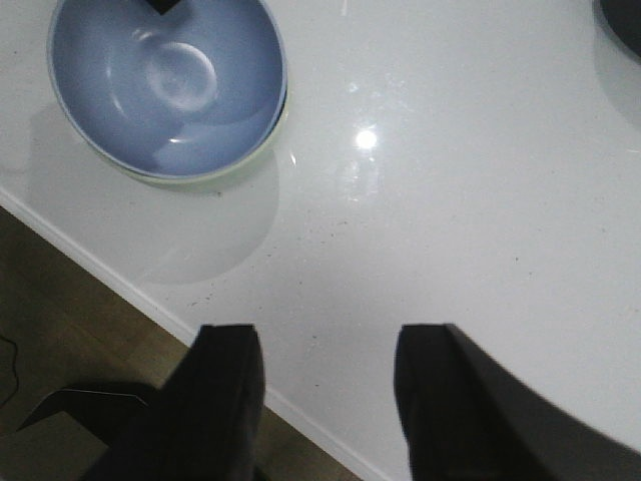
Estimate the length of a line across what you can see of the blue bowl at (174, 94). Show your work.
Physical size ~ 13.1 cm
Edge pixels: (55, 91), (284, 91)
Size in pixels = 284 - 55 = 229 px
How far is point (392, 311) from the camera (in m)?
0.322
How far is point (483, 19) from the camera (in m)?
0.416
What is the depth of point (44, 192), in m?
0.345
